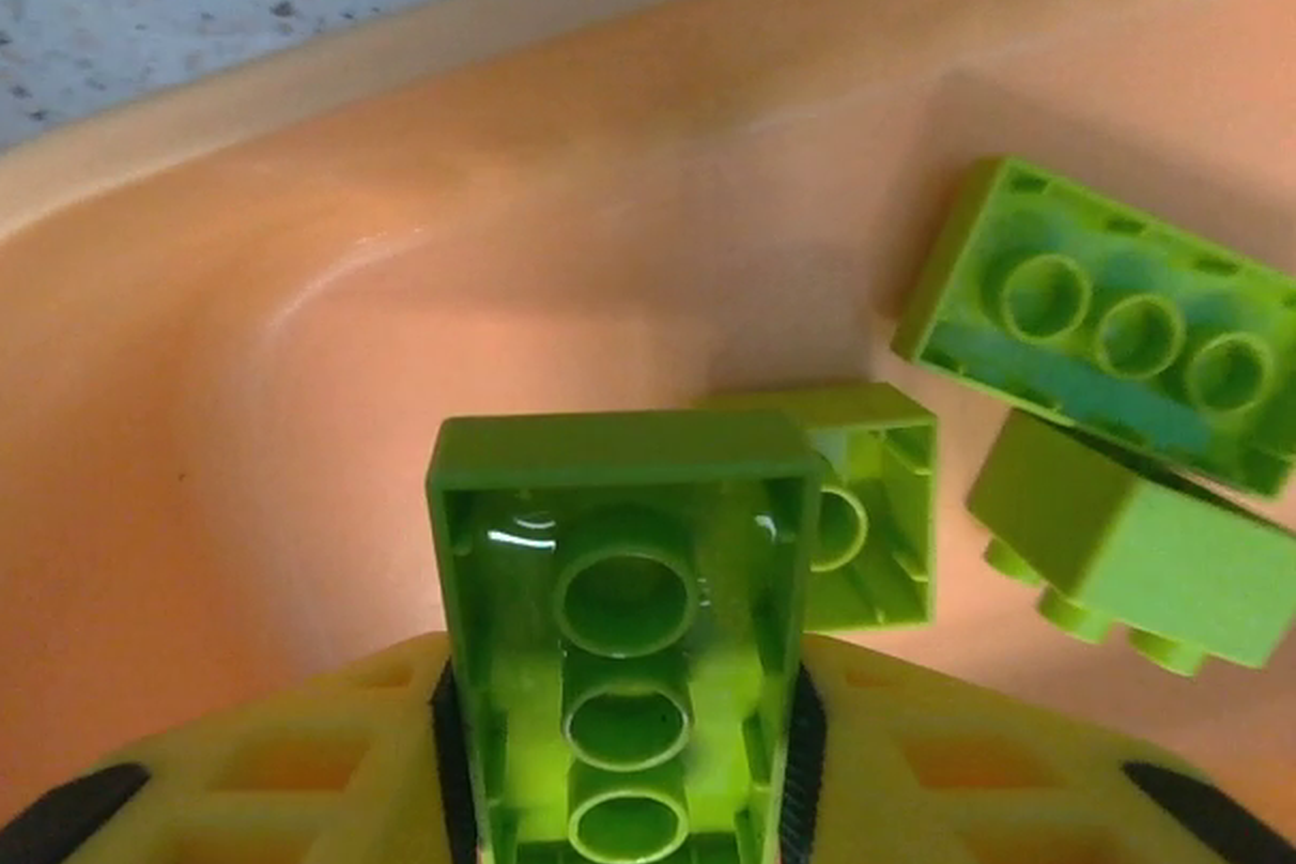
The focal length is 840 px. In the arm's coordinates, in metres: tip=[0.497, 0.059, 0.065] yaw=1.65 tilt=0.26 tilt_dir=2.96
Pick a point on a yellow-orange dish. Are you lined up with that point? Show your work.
Yellow-orange dish: pixel (249, 486)
Spot straight below the gripper: (627, 676)
Error right in the picture ≈ -0.057 m
Error up in the picture ≈ 0.008 m
Picture right, in the arm's axes = (cos(yaw), sin(yaw)) = (cos(1.65), sin(1.65)) = (-0.079, 0.997)
Picture up, in the arm's axes = (-sin(yaw), cos(yaw)) = (-0.997, -0.079)
Move = error right × picture right + error up × picture up = -0.057 × (-0.079, 0.997) + 0.008 × (-0.997, -0.079) = (-0.003, -0.057) m
Goal = tip + move = (0.497, 0.059) + (-0.003, -0.057) = (0.494, 0.002) m
Distance to move = √((-0.003)² + (-0.057)²) = 0.057 m
Lined up (within 0.02 m)? 0.057 ≥ 0.02, so no
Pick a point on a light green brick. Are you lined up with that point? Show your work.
Light green brick: pixel (625, 640)
Spot straight below the gripper: (627, 676)
Error right in the picture ≈ -0.001 m
Error up in the picture ≈ 0.011 m
Picture right, in the arm's axes = (cos(yaw), sin(yaw)) = (cos(1.65), sin(1.65)) = (-0.079, 0.997)
Picture up, in the arm's axes = (-sin(yaw), cos(yaw)) = (-0.997, -0.079)
Move = error right × picture right + error up × picture up = -0.001 × (-0.079, 0.997) + 0.011 × (-0.997, -0.079) = (-0.011, -0.002) m
Goal = tip + move = (0.497, 0.059) + (-0.011, -0.002) = (0.486, 0.057) m
Distance to move = √((-0.011)² + (-0.002)²) = 0.011 m
Lined up (within 0.02 m)? 0.011 < 0.02, so yes
